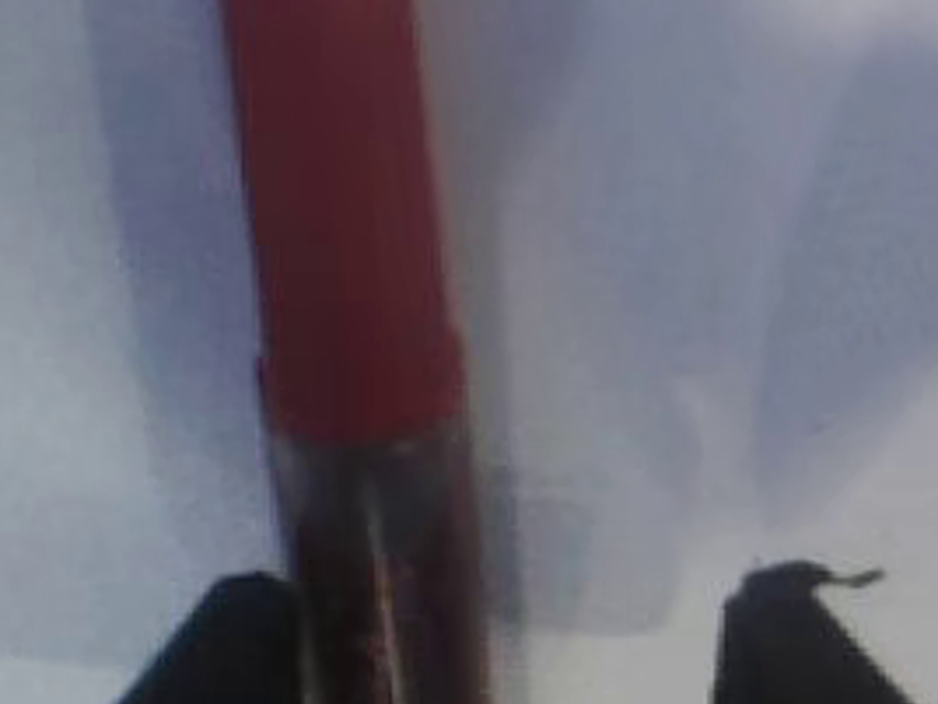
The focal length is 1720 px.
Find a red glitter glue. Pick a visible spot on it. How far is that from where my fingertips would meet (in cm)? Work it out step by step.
Where the fingertips would meet: pixel (512, 696), depth ≈ 12.0 cm
Red glitter glue: pixel (358, 509), depth ≈ 11.3 cm
Forward = object depth - fingertip depth = 11.3 - 12.0 = -0.7 cm
Right of the fingertips ≈ -1.0 cm
Down from the fingertips ≈ -1.4 cm
Distance = √(forward² + right² + down²) = √((-0.7)² + (-1.0)² + (-1.4)²) = 1.9 cm
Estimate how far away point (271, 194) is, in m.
0.105
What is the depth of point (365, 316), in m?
0.107
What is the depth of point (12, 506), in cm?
12.4
